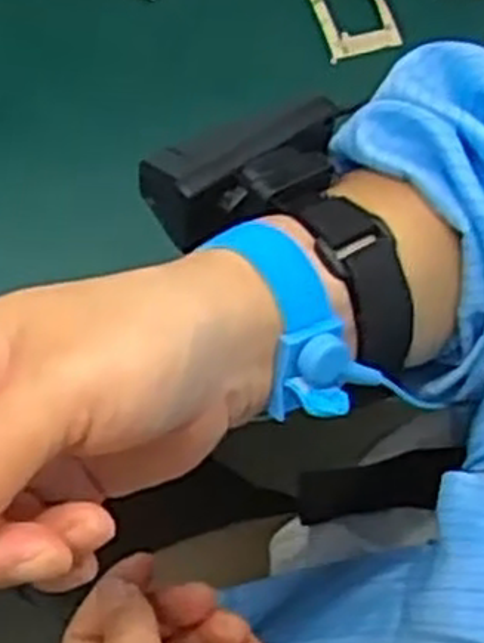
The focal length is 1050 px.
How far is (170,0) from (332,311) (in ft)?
0.979

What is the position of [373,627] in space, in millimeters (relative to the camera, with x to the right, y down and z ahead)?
(60, 141, 489)

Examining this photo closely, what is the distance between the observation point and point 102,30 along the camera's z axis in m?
0.568

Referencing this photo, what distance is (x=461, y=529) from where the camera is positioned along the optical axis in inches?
13.34

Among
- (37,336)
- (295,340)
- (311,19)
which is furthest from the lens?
(311,19)

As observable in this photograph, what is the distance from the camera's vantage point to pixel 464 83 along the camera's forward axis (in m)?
0.366

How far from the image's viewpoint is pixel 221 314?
0.303 meters

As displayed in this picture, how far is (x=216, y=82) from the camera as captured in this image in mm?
569

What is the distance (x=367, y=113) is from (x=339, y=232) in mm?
48

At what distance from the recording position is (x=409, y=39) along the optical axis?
0.585 metres

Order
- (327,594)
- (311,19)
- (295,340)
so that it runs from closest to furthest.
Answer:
(295,340) → (327,594) → (311,19)

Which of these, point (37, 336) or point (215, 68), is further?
point (215, 68)

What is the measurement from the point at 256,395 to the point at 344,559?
239 millimetres

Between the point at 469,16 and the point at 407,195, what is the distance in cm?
28.3

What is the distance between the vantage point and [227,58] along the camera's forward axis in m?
0.570

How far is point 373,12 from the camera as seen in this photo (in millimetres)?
579

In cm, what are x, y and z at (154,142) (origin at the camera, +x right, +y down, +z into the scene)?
(-4.7, -9.7, 56.4)

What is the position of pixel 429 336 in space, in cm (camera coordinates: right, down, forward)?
(6.6, 0.5, 37.5)

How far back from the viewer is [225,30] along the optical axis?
0.571 m

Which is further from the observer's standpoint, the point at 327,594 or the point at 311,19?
the point at 311,19

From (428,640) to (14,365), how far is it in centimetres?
15.8

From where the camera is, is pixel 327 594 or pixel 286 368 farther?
pixel 327 594

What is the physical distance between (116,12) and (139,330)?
0.328 m
